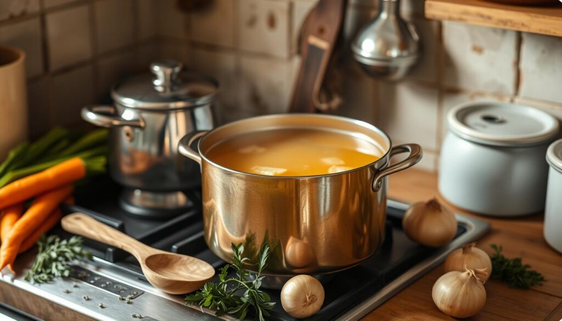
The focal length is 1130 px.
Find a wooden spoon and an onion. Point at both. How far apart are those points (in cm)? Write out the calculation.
Wooden spoon: at (147, 255), depth ≈ 151.6 cm
Onion: at (460, 293), depth ≈ 141.8 cm
Difference in the image plane ≈ 40.6 cm
Depth difference = 151.6 - 141.8 = 9.8 cm
Total distance = √(difference in the image plane² + depth difference²) = √(40.6² + 9.8²) = 41.8 cm
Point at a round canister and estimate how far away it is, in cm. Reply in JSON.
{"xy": [496, 158], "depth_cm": 165.0}
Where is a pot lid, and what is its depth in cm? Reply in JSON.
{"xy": [165, 88], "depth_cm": 167.8}
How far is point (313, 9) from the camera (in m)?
1.839
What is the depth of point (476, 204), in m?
1.697
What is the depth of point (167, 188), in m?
1.692
